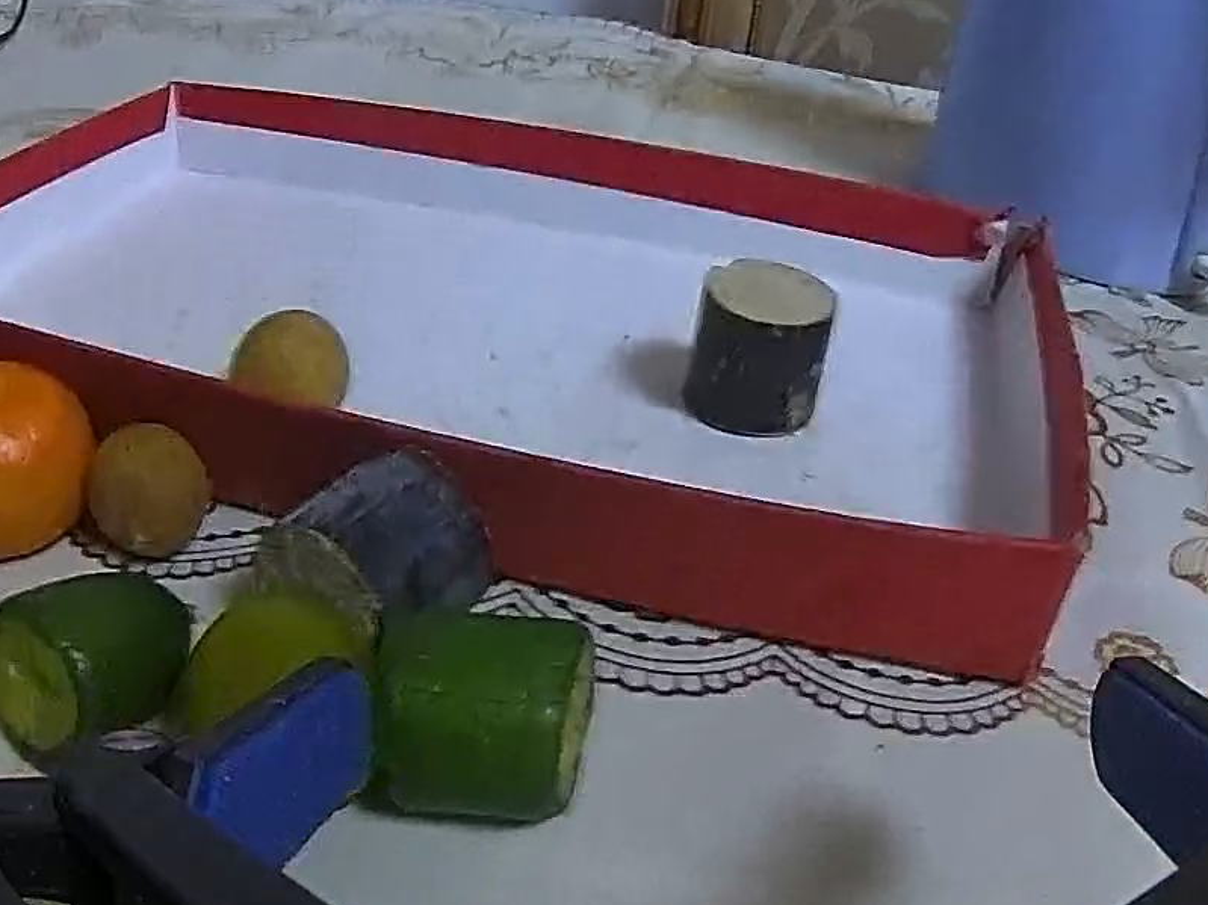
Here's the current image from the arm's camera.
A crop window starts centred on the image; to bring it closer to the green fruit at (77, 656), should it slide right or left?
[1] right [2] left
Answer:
2
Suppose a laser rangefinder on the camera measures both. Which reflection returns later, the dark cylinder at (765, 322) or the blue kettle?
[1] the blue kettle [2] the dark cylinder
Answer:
1
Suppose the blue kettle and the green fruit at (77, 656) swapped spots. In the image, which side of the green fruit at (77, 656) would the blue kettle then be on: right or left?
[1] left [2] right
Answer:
1
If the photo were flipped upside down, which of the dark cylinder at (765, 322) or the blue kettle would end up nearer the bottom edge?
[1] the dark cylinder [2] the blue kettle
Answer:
2
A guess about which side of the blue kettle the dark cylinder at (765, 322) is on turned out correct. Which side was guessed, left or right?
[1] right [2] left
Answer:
2
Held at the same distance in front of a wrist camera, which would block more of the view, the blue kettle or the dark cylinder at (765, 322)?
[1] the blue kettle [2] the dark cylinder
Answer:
1
